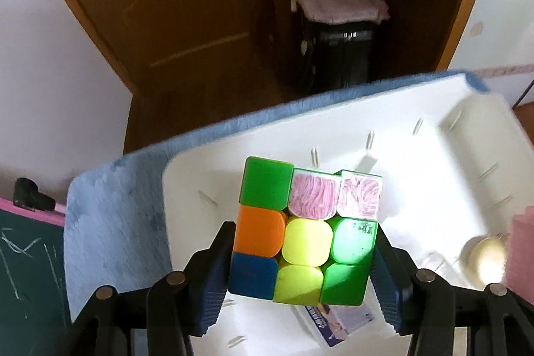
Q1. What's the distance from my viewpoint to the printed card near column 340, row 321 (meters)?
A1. Approx. 0.172 m

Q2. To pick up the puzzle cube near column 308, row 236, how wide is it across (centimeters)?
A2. Approx. 1.8 cm

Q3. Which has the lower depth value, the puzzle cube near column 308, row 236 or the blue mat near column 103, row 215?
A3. The puzzle cube

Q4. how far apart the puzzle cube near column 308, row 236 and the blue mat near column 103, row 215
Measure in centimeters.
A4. Approx. 30.9 cm

